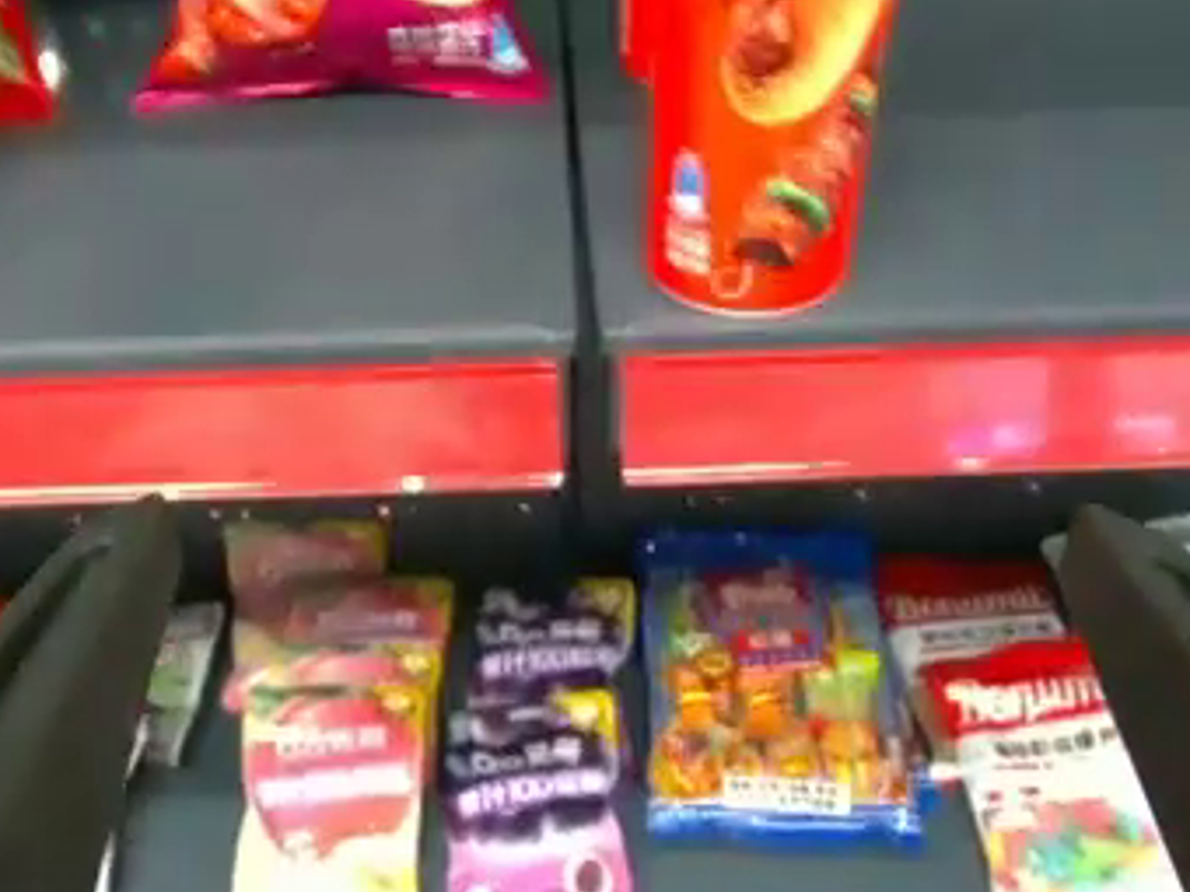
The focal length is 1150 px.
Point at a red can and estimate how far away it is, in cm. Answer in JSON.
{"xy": [764, 82], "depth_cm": 30.2}
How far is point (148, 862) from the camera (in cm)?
70.5
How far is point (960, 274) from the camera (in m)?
0.363
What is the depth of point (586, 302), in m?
0.379
